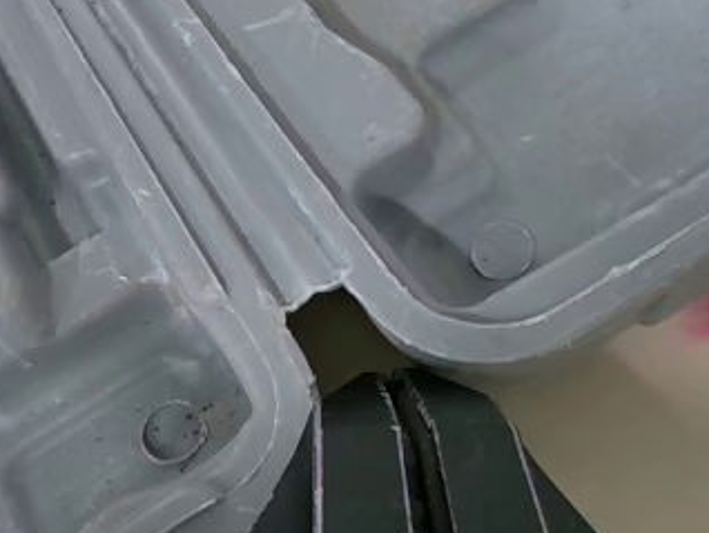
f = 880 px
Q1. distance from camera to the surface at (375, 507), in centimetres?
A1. 6.8

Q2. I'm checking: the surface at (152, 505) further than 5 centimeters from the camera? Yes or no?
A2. yes

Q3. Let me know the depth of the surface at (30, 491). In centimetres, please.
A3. 10.5

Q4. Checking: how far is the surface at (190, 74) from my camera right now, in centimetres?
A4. 11.0

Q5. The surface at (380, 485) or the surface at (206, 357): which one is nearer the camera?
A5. surface at (380, 485)

